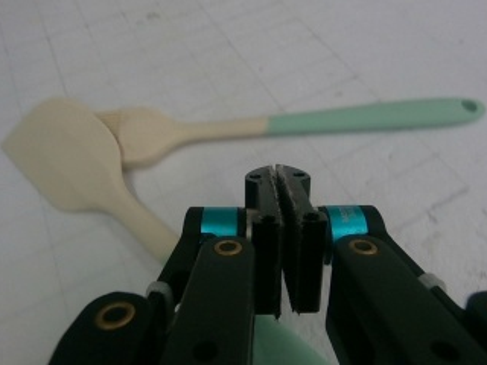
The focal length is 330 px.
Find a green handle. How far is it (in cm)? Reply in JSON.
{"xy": [420, 113], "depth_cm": 15.6}
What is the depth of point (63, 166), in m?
0.151
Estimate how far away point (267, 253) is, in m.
0.077
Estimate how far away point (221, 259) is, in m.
0.064
